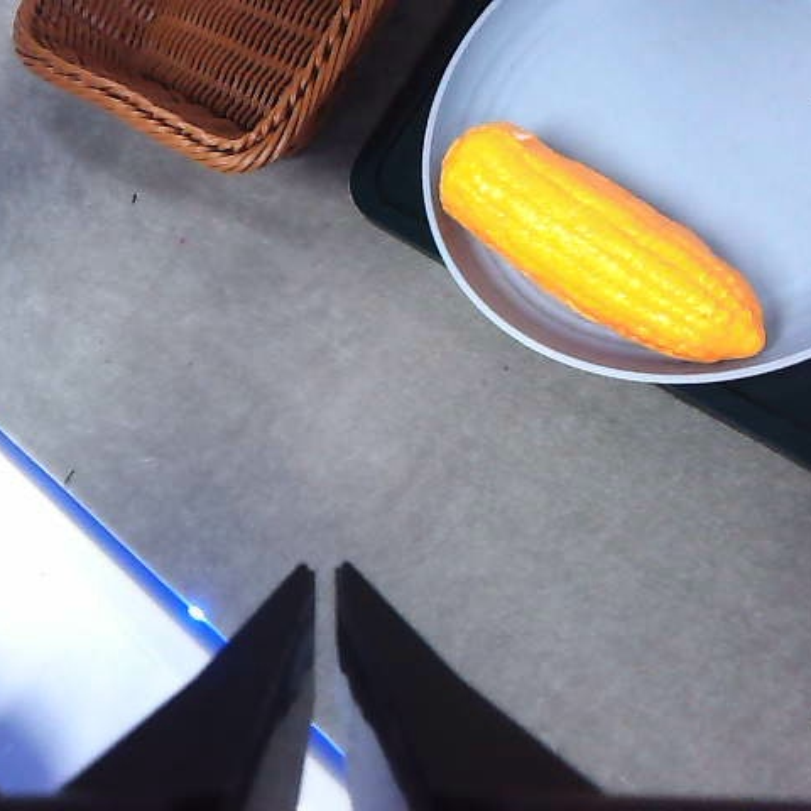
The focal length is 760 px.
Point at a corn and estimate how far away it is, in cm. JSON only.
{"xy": [636, 271], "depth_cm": 26.9}
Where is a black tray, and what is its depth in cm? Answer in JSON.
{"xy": [793, 409], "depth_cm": 28.0}
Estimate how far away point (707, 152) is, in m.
0.307
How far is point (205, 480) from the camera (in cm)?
37.6
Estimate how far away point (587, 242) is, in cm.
27.6
